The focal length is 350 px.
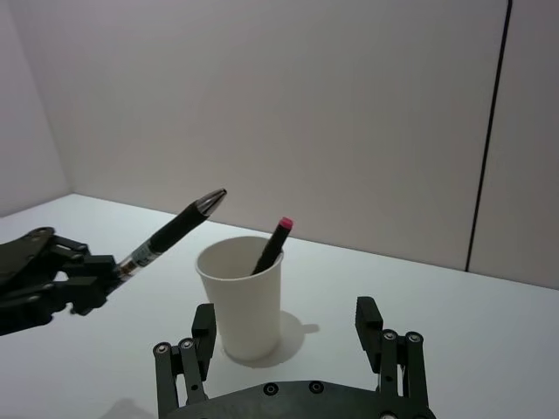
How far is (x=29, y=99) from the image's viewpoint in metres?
0.808

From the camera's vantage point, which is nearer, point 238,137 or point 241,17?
point 241,17

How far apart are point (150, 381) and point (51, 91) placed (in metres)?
0.743

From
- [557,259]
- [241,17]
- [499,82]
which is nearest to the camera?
[499,82]

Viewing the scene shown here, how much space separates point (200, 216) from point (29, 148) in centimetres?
87.5

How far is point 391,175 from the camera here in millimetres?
479

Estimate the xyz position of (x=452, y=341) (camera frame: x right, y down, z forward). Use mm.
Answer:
(190, 144, 371)

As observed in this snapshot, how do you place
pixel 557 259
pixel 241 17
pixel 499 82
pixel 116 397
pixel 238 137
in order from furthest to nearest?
pixel 238 137
pixel 241 17
pixel 557 259
pixel 499 82
pixel 116 397

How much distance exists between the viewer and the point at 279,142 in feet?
1.798

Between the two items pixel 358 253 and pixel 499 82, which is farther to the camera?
pixel 358 253

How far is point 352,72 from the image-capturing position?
45.1 centimetres

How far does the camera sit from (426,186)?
46.0cm

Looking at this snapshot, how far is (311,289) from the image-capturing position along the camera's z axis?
47.4 centimetres

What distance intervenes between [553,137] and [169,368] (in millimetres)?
437

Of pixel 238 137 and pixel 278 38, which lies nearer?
pixel 278 38

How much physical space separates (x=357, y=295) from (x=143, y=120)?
0.523 metres

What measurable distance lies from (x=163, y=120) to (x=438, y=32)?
0.478m

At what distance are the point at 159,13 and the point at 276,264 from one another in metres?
0.484

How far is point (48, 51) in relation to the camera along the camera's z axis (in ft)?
2.432

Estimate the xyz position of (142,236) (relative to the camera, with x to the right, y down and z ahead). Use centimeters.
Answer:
(-25.8, 5.2, 65.7)

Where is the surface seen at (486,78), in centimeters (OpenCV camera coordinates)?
(23.2, -14.6, 38.0)

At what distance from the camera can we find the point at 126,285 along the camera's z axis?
520 mm

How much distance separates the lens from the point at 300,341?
389 millimetres
